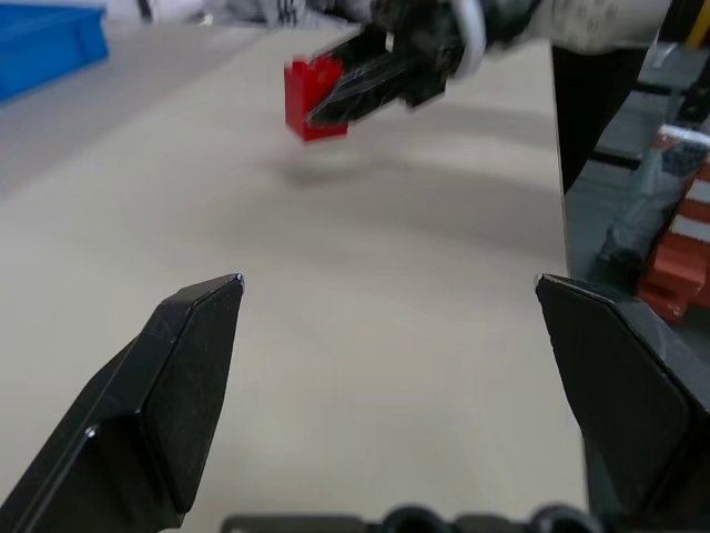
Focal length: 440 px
The depth of the surface at (594, 428) is 79 millimetres.
The nearer to the camera, of the surface at (145, 475) and the surface at (311, 184), is the surface at (145, 475).
The scene depth at the surface at (361, 38) is 291 millimetres.
From the lens, the surface at (181, 366) is about 68 millimetres away.
In terms of distance to the camera, between the surface at (667, 142) and the surface at (172, 322) the larger belongs to the surface at (667, 142).
The 3D distance between the surface at (361, 38) and the surface at (311, 184) comes to 103 millimetres.
